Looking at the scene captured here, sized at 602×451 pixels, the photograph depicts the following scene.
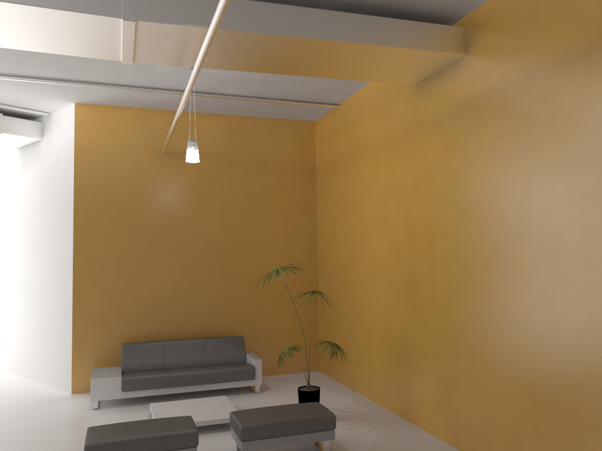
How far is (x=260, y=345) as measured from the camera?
8935 millimetres

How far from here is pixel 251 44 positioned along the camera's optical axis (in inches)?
192

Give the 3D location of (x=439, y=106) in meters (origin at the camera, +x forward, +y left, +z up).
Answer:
(5.81, -1.54, 1.33)

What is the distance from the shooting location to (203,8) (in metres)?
4.49

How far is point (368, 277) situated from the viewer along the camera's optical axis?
745cm

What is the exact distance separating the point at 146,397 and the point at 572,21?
7.04m

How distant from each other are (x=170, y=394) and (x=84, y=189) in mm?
3421

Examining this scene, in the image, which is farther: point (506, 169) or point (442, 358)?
point (442, 358)

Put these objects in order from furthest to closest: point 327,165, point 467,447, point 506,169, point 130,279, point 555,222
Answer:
point 327,165, point 130,279, point 467,447, point 506,169, point 555,222

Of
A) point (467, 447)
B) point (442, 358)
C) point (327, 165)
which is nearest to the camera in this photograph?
point (467, 447)

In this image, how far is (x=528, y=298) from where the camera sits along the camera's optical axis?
4536 millimetres

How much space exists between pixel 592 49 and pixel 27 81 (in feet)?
21.8

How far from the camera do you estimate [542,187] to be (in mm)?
4390

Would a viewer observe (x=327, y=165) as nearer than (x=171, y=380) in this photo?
No

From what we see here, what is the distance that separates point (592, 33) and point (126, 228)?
268 inches

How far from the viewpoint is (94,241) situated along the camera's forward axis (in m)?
8.16

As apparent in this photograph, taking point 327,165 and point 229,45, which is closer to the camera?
point 229,45

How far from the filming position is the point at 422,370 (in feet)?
20.0

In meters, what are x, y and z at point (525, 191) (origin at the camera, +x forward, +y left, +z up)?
(4.57, -1.97, 0.30)

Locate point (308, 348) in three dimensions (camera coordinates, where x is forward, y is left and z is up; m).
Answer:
(9.21, -0.13, -2.18)

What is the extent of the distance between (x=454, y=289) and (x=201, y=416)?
3313mm

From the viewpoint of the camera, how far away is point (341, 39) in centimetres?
490

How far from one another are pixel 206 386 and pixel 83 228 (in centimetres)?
310
